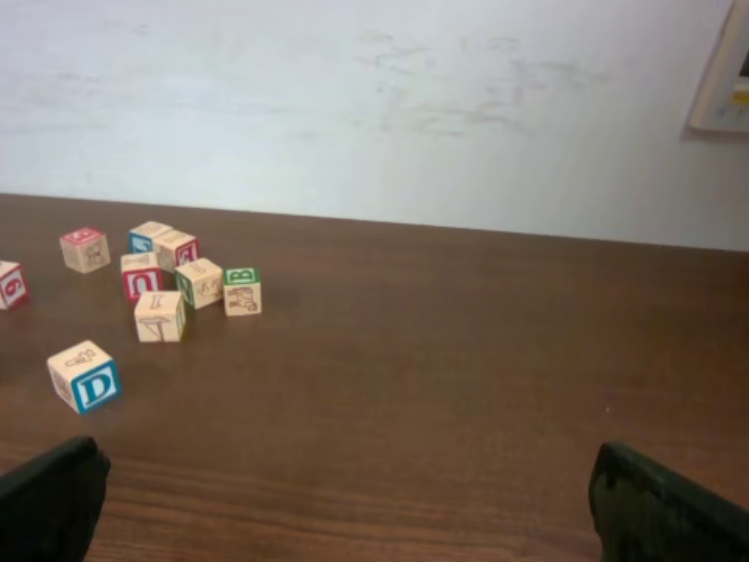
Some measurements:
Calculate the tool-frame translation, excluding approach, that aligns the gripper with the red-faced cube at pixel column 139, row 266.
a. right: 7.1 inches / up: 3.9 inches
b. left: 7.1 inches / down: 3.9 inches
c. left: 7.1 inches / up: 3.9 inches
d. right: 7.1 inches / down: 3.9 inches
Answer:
b
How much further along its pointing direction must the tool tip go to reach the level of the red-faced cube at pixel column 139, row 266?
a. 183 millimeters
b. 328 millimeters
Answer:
b
